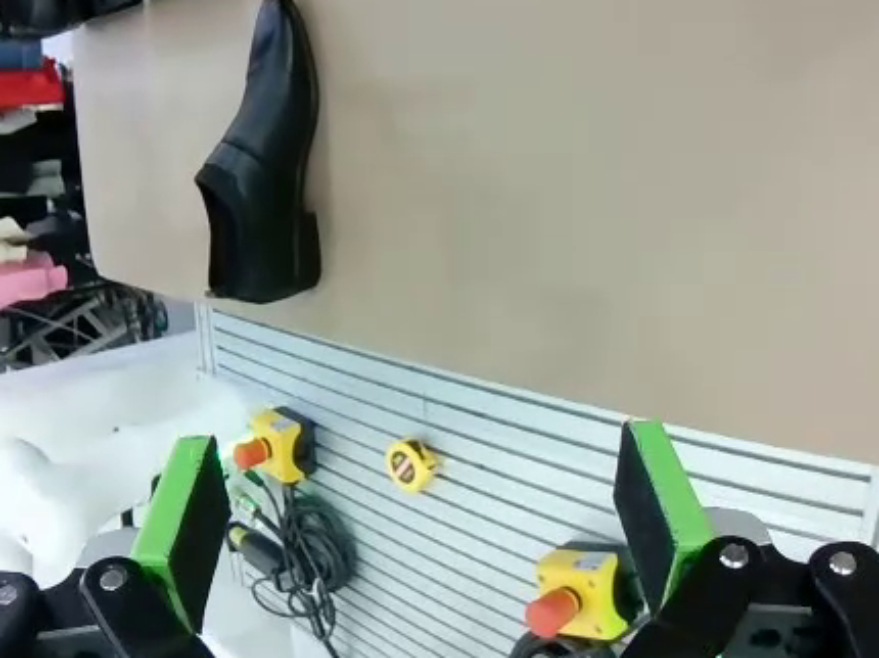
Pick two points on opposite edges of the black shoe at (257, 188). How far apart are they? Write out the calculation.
Real size ≈ 25.0 cm
Edges: (256, 23), (259, 303)
Size in the image = sqrt((259 - 256)^2 + (303 - 23)^2) = 280 px
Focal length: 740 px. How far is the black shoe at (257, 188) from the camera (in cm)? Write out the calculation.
Distance = focal length * real size / size in the image = 740 * 25.0 / 280 = 66.1 cm
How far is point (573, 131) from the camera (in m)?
0.461
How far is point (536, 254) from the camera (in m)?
0.498
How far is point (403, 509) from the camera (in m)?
0.868
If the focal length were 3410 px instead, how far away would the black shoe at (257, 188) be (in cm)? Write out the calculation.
Distance = focal length * real size / size in the image = 3410 * 25.0 / 280 = 304.5 cm
